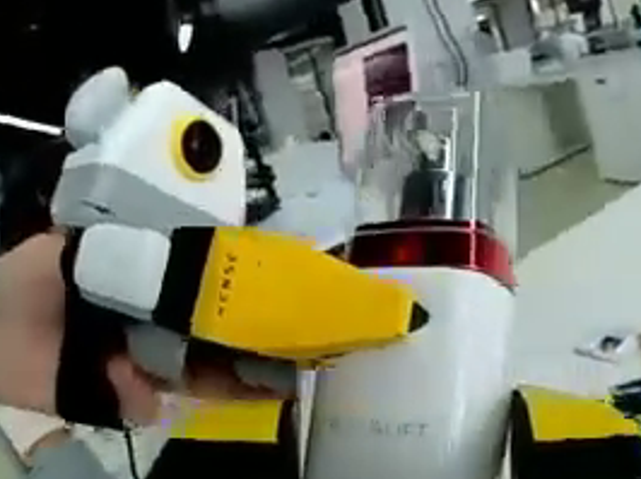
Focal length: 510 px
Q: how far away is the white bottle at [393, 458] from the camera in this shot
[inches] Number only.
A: 3.6
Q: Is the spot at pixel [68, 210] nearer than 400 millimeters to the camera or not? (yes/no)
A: Yes.
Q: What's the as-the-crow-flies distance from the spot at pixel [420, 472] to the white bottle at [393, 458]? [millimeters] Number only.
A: 6
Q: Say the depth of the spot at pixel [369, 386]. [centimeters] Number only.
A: 10.0
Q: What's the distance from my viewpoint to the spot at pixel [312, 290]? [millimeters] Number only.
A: 102
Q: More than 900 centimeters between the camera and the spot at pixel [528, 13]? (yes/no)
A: No.
